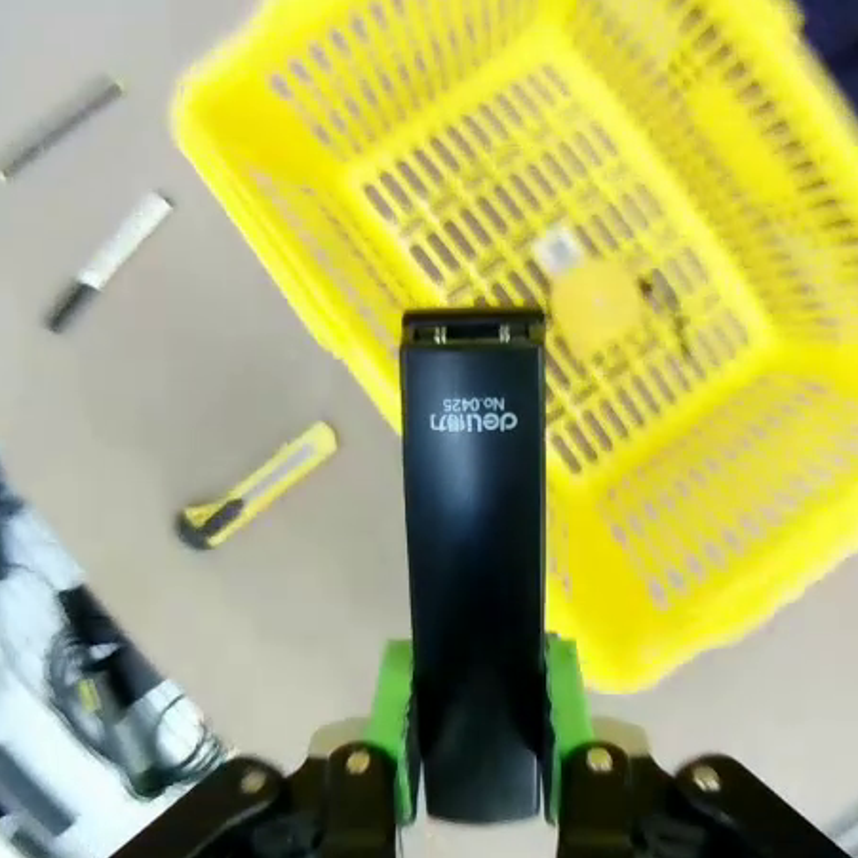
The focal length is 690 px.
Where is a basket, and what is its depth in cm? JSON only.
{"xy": [773, 396], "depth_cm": 41.7}
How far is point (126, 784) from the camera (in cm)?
66.8
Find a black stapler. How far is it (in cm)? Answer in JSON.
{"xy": [474, 545], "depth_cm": 12.0}
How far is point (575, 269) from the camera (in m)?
0.44
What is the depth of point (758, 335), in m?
0.46
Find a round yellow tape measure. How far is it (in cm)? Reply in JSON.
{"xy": [594, 311], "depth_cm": 43.8}
